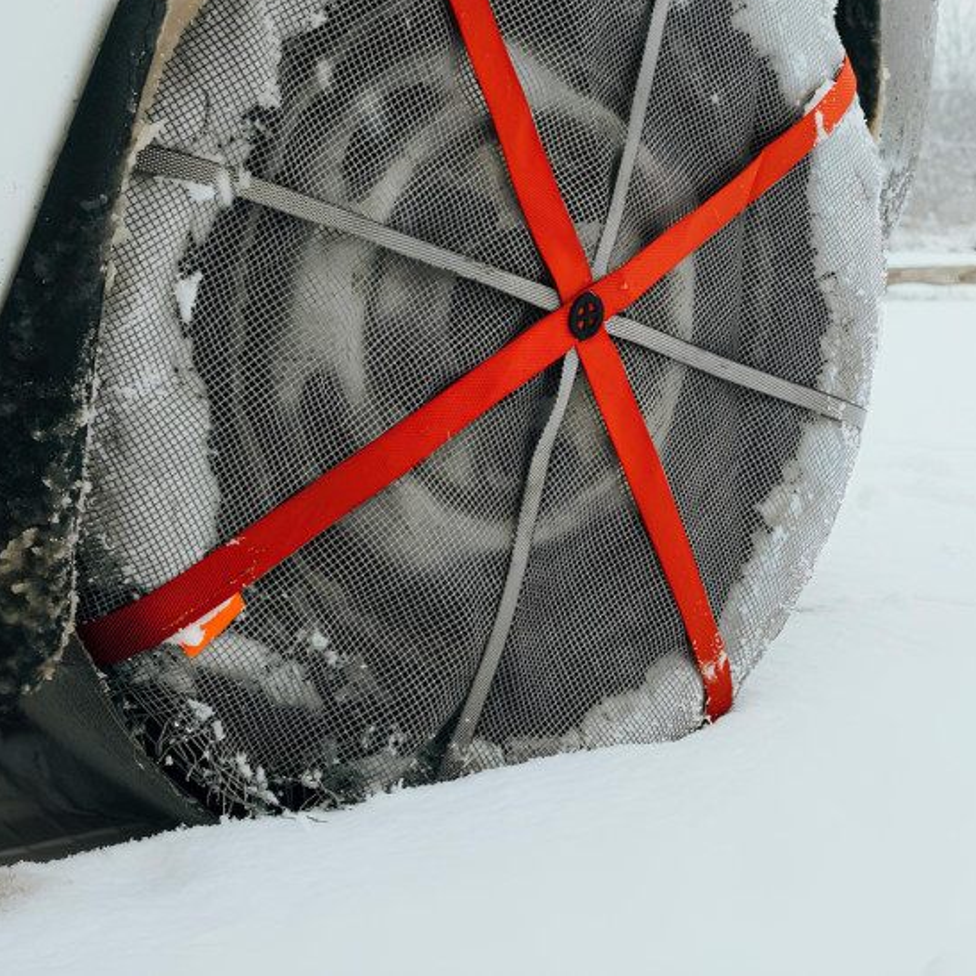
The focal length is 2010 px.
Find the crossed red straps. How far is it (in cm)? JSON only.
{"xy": [514, 359], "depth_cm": 130.3}
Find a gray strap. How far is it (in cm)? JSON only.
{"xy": [570, 363], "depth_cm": 131.4}
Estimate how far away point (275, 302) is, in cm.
126.9
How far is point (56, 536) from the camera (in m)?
1.227
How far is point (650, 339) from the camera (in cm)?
133.5
